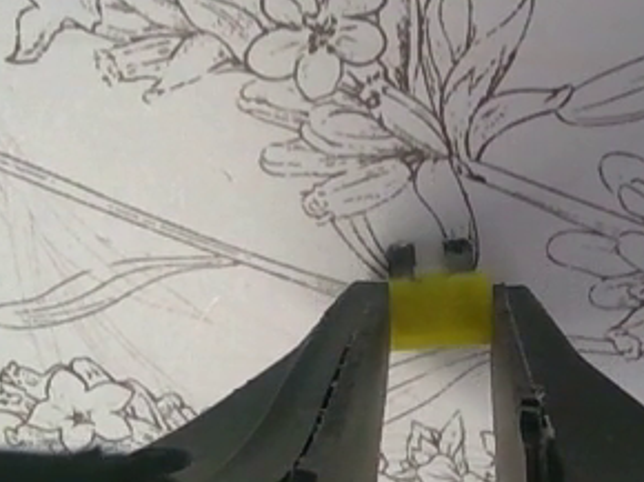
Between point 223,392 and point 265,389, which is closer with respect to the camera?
point 265,389

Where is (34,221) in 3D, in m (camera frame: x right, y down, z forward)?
(-0.048, -0.004, 0.157)

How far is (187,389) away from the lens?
0.167 metres

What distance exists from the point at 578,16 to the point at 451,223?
0.131 feet

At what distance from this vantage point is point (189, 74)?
14.3 centimetres

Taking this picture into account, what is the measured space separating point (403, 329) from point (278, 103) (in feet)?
0.142

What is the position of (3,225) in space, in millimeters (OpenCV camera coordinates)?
(-54, -3, 158)

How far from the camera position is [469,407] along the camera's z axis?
0.527 feet

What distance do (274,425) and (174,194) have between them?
0.236ft

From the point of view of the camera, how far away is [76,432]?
0.173m

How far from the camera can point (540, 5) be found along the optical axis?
0.130 metres

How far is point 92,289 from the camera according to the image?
161 millimetres

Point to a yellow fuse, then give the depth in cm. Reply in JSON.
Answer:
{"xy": [443, 305], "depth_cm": 14.8}

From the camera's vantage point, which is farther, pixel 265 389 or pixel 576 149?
pixel 576 149

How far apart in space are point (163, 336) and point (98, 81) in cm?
4.7

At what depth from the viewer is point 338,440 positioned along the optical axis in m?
0.084

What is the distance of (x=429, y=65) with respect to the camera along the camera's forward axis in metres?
0.136

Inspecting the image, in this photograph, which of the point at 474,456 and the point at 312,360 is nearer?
the point at 312,360
